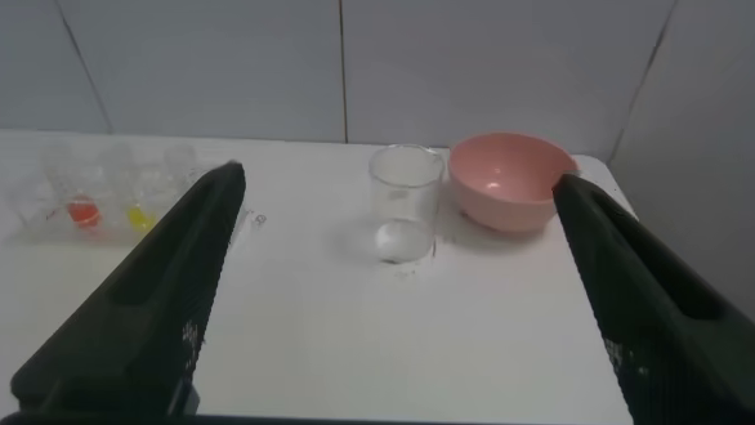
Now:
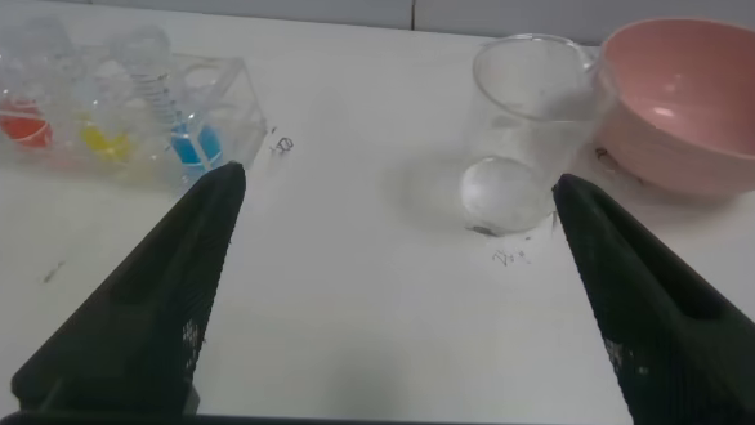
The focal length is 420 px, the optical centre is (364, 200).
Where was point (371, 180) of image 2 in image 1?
[318, 237]
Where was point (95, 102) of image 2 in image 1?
[142, 192]
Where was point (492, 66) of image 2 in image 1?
[381, 162]
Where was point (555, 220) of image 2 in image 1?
[435, 251]
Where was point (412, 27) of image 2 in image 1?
[346, 142]
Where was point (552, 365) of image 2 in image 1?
[427, 331]
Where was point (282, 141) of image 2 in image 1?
[259, 216]
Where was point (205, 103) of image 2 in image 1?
hidden
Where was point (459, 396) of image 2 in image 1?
[371, 351]
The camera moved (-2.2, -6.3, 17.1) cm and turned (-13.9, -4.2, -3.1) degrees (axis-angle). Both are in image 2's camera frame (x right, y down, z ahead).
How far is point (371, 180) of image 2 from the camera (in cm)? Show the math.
Match in image 1: (318, 237)
Lens distortion: small
With the camera's turn undone = (318, 237) rotated by (13.9, 4.2, 3.1) degrees = (350, 133)
Parallax in y = 133 - 180 = -47 px
Pixels from centre = 133 - 200 = -67 px
Depth = (focal length * move down - pixels from centre * move ahead) / parallax = (420 * (-6.3) - (-67) * 17.1) / (-47) = (-2646 - (-1145.7)) / (-47) = -1500.3 / (-47) = 31.9 cm
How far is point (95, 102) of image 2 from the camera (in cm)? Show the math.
Match in image 1: (142, 192)
Lens distortion: small
With the camera's turn undone = (142, 192) rotated by (13.9, 4.2, 3.1) degrees = (176, 78)
Parallax in x = 176 - 95 = 81 px
Pixels from centre = 176 - 364 = -188 px
Depth = (focal length * move right - pixels from centre * move ahead) / parallax = (420 * (-2.2) - (-188) * 17.1) / 81 = (-924 - (-3214.8)) / 81 = 2290.8 / 81 = 28.3 cm
